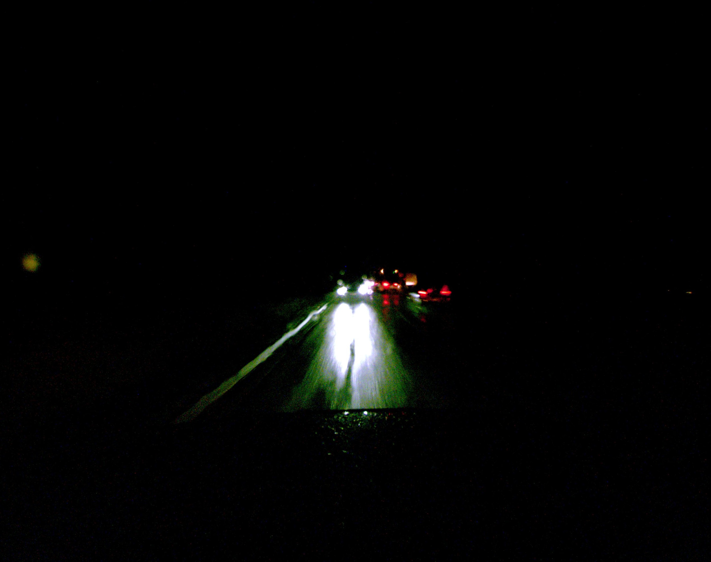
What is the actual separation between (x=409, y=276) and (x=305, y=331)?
2904 cm

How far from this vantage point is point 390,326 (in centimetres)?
889

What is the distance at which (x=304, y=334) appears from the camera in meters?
7.83

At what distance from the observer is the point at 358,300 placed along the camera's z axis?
65.3 feet

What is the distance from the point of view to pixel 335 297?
2235 cm

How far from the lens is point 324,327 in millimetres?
8801

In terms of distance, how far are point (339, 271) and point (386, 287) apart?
125 ft

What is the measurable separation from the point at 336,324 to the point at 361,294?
9975mm

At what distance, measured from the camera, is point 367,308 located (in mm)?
14818

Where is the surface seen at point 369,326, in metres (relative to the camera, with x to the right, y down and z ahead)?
(0.44, 1.53, 8.92)

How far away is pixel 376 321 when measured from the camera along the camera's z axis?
9913mm

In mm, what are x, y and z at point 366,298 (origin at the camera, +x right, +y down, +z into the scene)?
(807, 1321, 22030)

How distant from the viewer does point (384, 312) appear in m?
12.6

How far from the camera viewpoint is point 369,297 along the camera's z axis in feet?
79.4

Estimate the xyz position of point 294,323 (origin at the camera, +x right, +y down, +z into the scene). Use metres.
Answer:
(-2.24, 1.42, 8.95)
